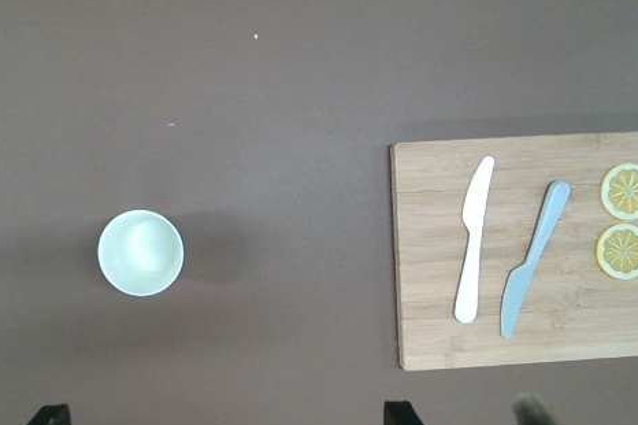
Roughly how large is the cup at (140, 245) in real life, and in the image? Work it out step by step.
True size ≈ 8.0 cm
Edges: (140, 210), (140, 295)
Apparent size = 295 − 210 = 85 px
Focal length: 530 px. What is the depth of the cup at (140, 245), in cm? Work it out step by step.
Distance from the camera = focal length × true size / apparent size = 530 × 8.0 / 85 = 49.9 cm
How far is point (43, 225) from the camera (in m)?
0.549
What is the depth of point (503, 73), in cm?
55.9
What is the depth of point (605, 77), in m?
0.563
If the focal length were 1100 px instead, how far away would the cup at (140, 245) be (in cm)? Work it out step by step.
Distance from the camera = focal length × true size / apparent size = 1100 × 8.0 / 85 = 103.5 cm
